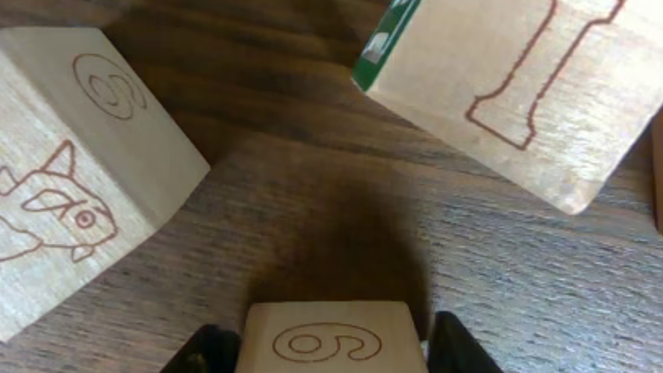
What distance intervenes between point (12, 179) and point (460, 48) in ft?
0.190

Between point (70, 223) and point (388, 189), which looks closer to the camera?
point (70, 223)

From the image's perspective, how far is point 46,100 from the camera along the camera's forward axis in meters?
0.064

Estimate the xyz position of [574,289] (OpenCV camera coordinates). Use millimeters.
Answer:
(47, 20, 106)

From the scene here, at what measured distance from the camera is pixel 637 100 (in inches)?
2.44

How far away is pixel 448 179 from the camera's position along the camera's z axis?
9.9 cm

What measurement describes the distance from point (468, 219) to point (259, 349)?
45 mm

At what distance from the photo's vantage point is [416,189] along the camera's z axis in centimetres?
9.9

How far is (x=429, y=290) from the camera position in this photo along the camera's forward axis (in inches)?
4.10

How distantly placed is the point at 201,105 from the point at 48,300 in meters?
0.042

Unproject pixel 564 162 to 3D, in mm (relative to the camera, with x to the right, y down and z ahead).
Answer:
(28, -3, 65)

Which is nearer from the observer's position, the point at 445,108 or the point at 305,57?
the point at 445,108

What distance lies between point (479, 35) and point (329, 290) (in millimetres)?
59

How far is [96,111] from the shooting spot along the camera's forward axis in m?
0.072

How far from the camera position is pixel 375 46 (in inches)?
2.96

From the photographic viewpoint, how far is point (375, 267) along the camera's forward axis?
0.336ft

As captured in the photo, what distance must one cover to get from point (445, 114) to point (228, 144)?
4.6 cm

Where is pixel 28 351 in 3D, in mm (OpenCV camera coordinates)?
(-63, 34, 108)

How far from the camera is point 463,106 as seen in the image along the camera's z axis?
63mm

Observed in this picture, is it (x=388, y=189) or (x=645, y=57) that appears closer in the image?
(x=645, y=57)

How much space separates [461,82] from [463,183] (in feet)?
0.130
